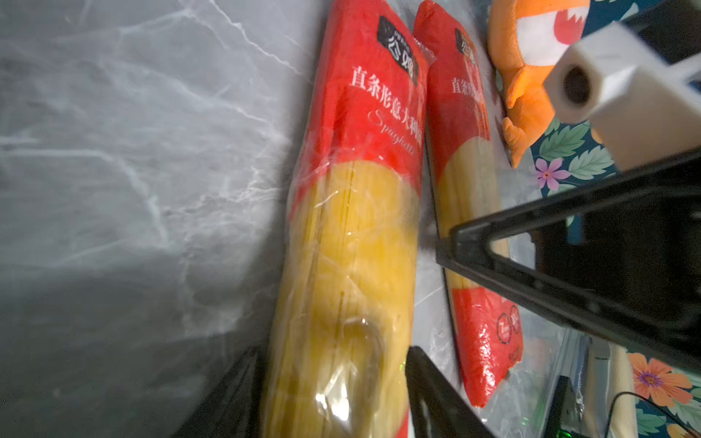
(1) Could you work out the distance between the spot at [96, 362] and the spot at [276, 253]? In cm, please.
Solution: 6 centimeters
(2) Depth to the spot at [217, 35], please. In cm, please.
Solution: 11 centimeters
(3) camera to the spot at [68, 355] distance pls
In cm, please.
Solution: 7 centimeters
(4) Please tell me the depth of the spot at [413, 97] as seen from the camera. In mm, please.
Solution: 146 millimeters
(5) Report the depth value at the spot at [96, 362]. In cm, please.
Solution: 7 centimeters
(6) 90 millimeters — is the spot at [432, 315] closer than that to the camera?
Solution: Nope
